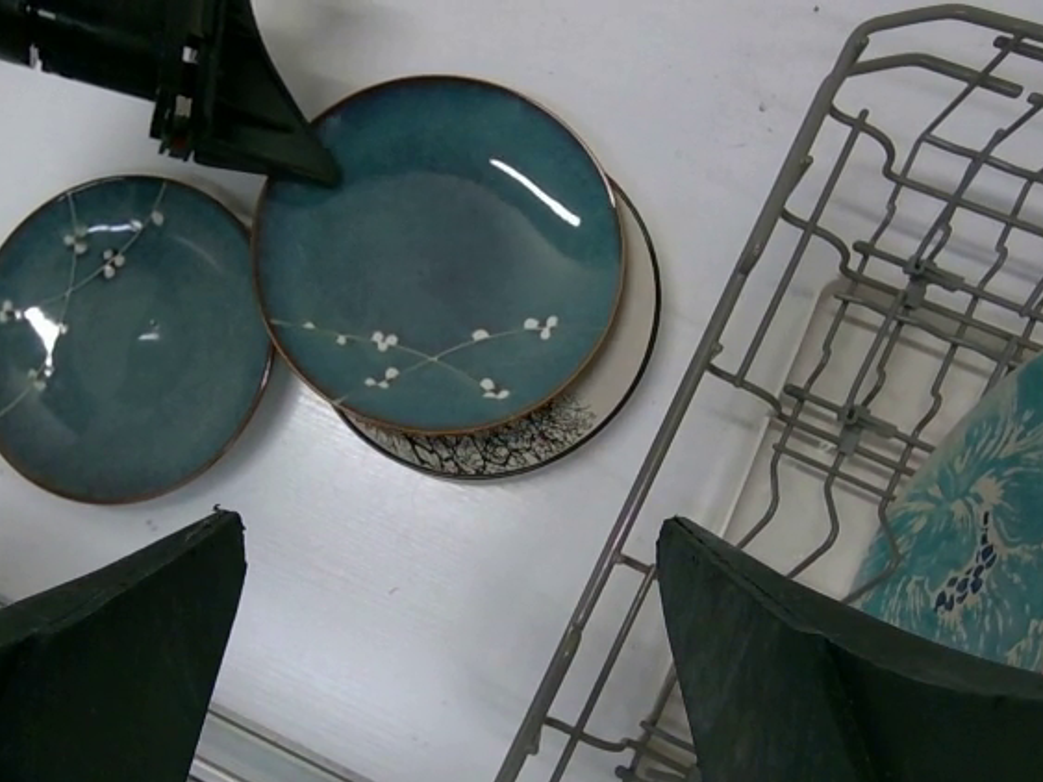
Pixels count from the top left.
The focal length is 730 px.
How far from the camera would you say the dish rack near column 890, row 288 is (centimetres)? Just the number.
37.5

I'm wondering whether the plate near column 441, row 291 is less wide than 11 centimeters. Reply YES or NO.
NO

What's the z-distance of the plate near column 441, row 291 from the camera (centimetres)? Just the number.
43.6

